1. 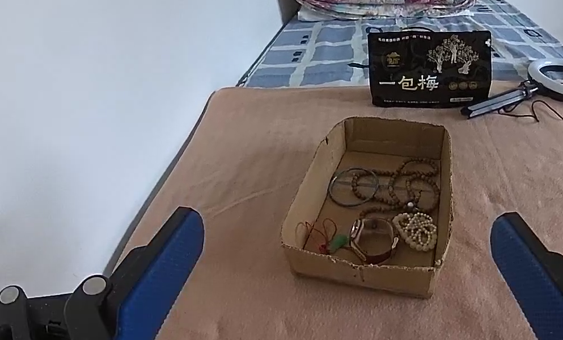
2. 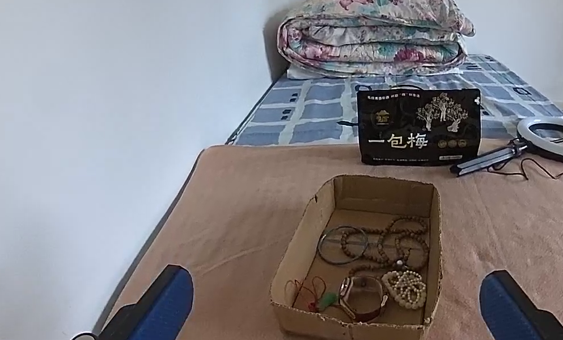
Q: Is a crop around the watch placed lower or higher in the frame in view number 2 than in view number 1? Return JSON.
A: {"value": "lower"}
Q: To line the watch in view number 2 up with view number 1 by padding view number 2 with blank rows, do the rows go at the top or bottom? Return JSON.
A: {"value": "bottom"}
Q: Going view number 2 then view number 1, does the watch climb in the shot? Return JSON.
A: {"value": "yes"}
